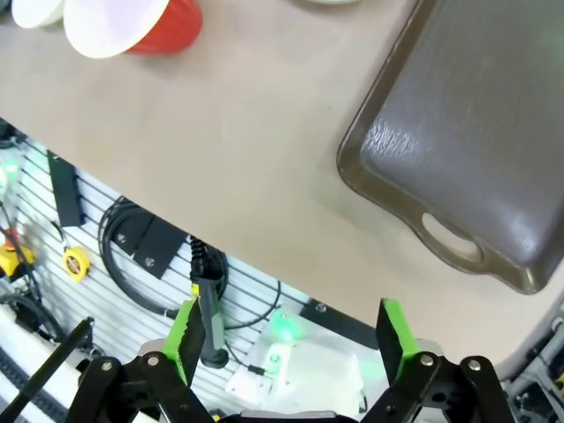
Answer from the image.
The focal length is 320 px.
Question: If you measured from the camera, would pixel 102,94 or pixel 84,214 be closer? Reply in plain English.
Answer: Pixel 102,94 is in front.

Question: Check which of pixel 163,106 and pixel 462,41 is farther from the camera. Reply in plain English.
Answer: Pixel 163,106 is further.

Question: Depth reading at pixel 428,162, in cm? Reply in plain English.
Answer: Somewhere near 27.3 cm.

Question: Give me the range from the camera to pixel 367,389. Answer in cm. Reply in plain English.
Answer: 52.3 cm.

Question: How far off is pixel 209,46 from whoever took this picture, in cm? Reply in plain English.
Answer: Depth: 27.1 cm.

